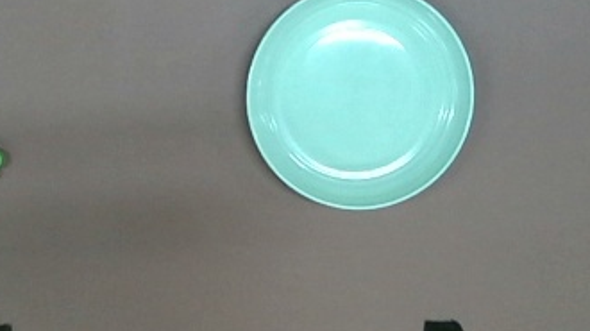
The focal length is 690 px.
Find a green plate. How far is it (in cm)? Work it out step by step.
Position in the image: (360, 97)
Edges: (245, 96), (474, 96)
Size in the image = 474 − 245 = 229 px
Real size ≈ 19.9 cm
Distance = focal length × real size / size in the image = 690 × 19.9 / 229 = 60.0 cm
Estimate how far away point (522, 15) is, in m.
0.62
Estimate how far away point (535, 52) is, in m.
0.62
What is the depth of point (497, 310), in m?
0.64
